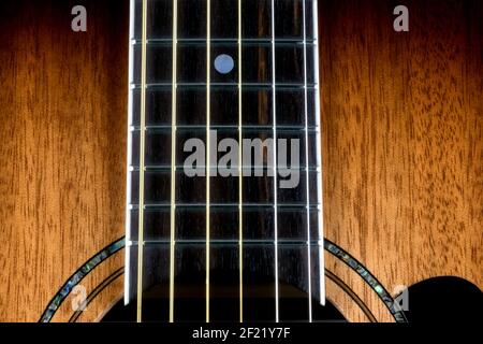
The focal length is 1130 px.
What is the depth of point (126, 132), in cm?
34.2
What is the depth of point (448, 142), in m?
0.346
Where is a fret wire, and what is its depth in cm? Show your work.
Position in the image: (224, 241)
Edge pixels: (126, 243), (317, 241)
Size in the image = sqrt((317 - 126)^2 + (243 - 241)^2) = 191 px
Physical size: about 5.6 cm
Depth = focal length * physical size / size in the image = 1130 * 5.6 / 191 = 33.1 cm
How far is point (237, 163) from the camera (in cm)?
33.3
